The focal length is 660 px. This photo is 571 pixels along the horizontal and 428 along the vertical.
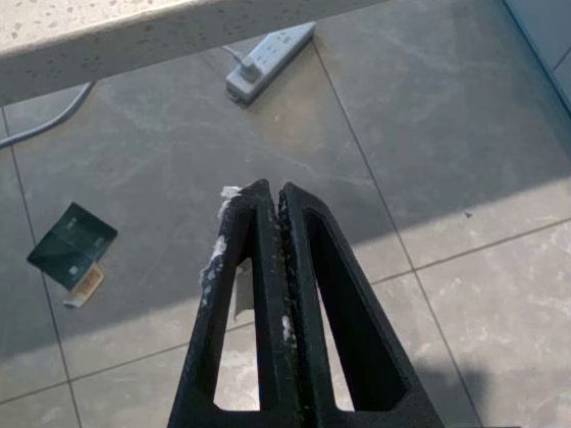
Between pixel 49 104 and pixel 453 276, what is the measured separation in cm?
77.4

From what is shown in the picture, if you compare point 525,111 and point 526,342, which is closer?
point 526,342

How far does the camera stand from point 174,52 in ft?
1.033

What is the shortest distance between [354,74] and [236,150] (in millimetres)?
275

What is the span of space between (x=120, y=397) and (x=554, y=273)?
75.1 cm

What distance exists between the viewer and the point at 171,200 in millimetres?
1144

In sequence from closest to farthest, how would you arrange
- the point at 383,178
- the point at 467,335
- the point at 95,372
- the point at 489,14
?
the point at 95,372
the point at 467,335
the point at 383,178
the point at 489,14

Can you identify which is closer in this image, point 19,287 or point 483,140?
point 19,287

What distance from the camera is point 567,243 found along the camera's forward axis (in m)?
1.205

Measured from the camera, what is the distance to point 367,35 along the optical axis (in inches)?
51.86

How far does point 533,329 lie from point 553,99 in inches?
17.77

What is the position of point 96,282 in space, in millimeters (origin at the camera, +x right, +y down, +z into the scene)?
(-313, 112, 1073)

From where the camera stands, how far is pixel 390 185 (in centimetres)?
120.3

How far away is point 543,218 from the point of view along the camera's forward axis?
47.89 inches

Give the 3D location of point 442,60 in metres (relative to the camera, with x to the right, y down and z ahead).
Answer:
(0.293, -0.292, 1.315)

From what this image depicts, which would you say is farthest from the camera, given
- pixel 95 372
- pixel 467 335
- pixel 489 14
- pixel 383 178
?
pixel 489 14

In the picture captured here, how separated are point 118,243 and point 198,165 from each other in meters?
0.197

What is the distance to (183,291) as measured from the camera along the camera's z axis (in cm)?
108.7

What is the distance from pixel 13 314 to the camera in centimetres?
103.8

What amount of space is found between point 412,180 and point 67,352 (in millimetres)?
658

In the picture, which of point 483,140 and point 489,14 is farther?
point 489,14

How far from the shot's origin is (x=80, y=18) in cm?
27.9

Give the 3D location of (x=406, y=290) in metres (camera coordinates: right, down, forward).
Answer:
(0.198, 0.128, 1.134)
